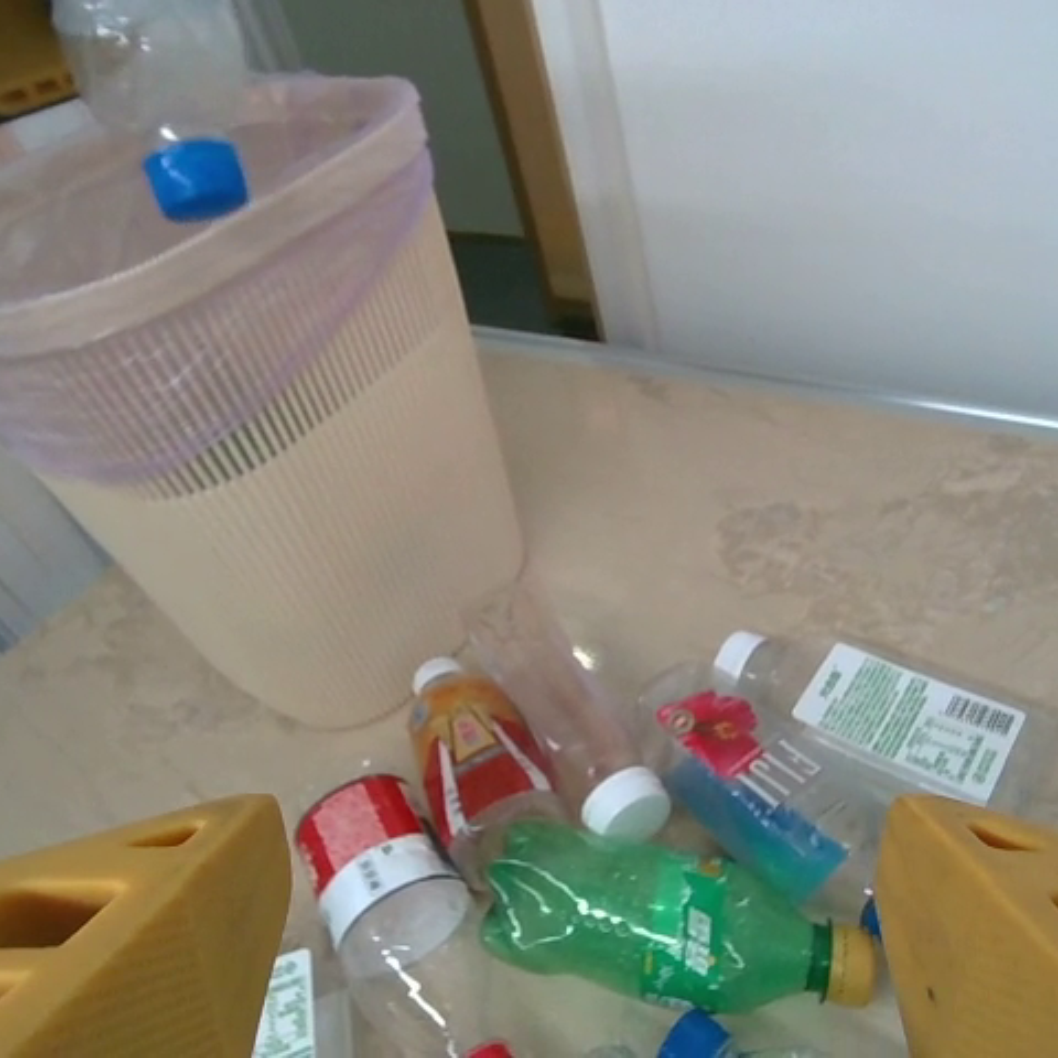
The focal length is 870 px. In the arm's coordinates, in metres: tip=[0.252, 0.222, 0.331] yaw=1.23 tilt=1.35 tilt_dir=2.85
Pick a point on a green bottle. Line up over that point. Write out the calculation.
Green bottle: pixel (657, 924)
Where the gripper would land: below the image
Offset right in the image ≈ -0.027 m
Offset up in the image ≈ 0.112 m
Image right, in the arm's axes = (cos(yaw), sin(yaw)) = (cos(1.23), sin(1.23)) = (0.334, 0.942)
Image up, in the arm's axes = (-sin(yaw), cos(yaw)) = (-0.942, 0.334)
Move = offset right × image right + offset up × image up = -0.027 × (0.334, 0.942) + 0.112 × (-0.942, 0.334) = (-0.115, 0.012) m
Target = tip + move = (0.252, 0.222) + (-0.115, 0.012) = (0.137, 0.234) m
Distance to move = √((-0.115)² + 0.012²) = 0.116 m
Lined up before the move (within 0.02 m)? 0.116 ≥ 0.02, so no
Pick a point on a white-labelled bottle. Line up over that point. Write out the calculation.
White-labelled bottle: pixel (397, 909)
Where the gripper would land: below the image
Offset right in the image ≈ -0.139 m
Offset up in the image ≈ 0.128 m
Image right, in the arm's axes = (cos(yaw), sin(yaw)) = (cos(1.23), sin(1.23)) = (0.334, 0.942)
Image up, in the arm's axes = (-sin(yaw), cos(yaw)) = (-0.942, 0.334)
Move = offset right × image right + offset up × image up = -0.139 × (0.334, 0.942) + 0.128 × (-0.942, 0.334) = (-0.167, -0.088) m
Target = tip + move = (0.252, 0.222) + (-0.167, -0.088) = (0.085, 0.134) m
Distance to move = √((-0.167)² + (-0.088)²) = 0.189 m
Lined up before the move (within 0.02 m)? 0.189 ≥ 0.02, so no
